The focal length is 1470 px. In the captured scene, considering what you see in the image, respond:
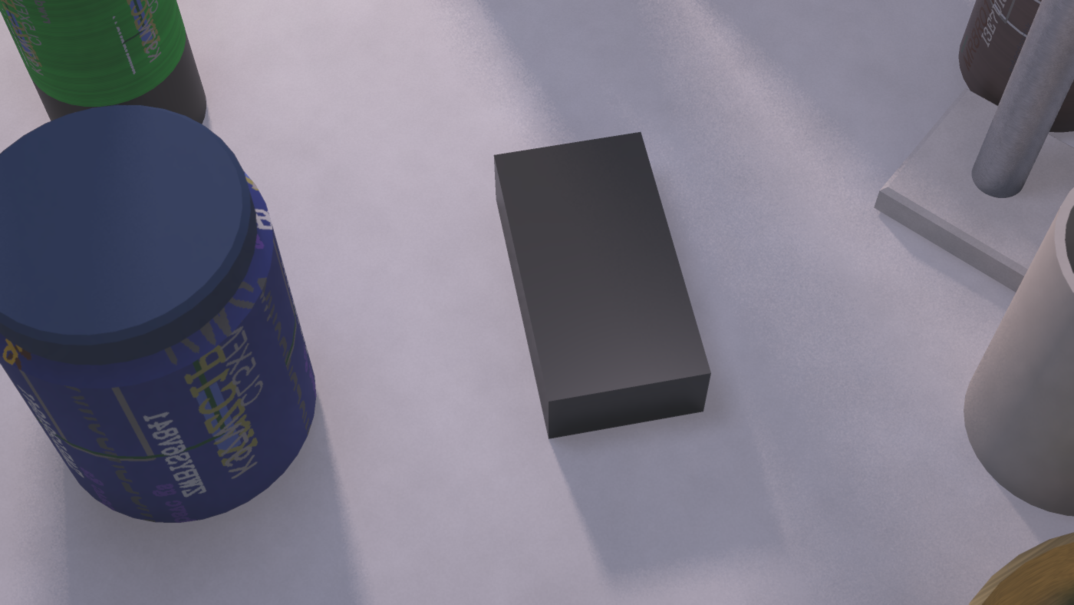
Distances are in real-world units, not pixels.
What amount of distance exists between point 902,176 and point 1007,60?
60 mm

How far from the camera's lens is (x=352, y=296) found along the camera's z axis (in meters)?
0.54

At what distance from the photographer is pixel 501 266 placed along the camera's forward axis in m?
0.55

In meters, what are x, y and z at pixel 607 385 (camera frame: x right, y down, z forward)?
(0.024, 0.028, 0.489)

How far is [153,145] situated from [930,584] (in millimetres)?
283

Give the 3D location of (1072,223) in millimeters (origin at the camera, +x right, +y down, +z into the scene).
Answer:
(165, -24, 451)

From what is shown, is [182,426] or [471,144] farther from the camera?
[471,144]

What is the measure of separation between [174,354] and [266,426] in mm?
65

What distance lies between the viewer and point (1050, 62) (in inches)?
18.92

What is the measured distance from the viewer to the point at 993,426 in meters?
0.49

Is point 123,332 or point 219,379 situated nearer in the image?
point 123,332

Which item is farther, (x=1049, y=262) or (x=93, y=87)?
(x=93, y=87)

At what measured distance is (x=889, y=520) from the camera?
493 mm

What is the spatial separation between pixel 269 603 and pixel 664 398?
0.15 meters

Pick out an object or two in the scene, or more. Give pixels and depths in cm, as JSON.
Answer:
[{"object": "jar", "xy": [149, 312], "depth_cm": 39.6}]

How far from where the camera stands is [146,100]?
1.783 ft

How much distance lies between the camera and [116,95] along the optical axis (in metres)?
0.53

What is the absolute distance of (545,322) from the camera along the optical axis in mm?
502
